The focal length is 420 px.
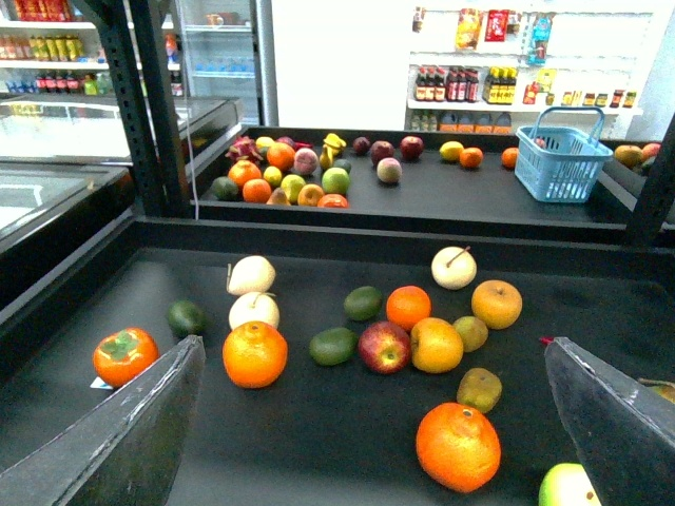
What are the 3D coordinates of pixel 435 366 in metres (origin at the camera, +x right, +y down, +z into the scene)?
(0.150, 0.166, 0.644)

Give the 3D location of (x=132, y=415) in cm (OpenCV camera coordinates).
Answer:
(-3.5, 2.7, 7.2)

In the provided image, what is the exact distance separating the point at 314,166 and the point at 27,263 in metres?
0.887

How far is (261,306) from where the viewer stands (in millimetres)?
720

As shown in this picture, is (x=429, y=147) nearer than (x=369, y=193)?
No

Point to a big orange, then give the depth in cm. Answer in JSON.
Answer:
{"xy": [459, 446], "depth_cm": 47.8}

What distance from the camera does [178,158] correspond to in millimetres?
974

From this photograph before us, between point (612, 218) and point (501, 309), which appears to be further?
point (612, 218)

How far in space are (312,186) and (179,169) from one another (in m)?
0.364

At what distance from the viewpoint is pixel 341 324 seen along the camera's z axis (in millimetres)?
770

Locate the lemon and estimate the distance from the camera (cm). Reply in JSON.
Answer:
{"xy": [452, 151], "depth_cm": 152.3}

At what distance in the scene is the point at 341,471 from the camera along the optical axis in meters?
0.532

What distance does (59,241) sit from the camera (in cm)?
81.5

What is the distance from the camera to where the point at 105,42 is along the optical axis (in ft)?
2.642

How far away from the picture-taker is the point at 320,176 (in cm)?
142.8

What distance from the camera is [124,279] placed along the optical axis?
89.8cm

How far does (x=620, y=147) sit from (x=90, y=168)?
1.786 metres

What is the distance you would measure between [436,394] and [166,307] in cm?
52.8

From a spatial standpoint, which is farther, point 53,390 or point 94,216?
point 94,216
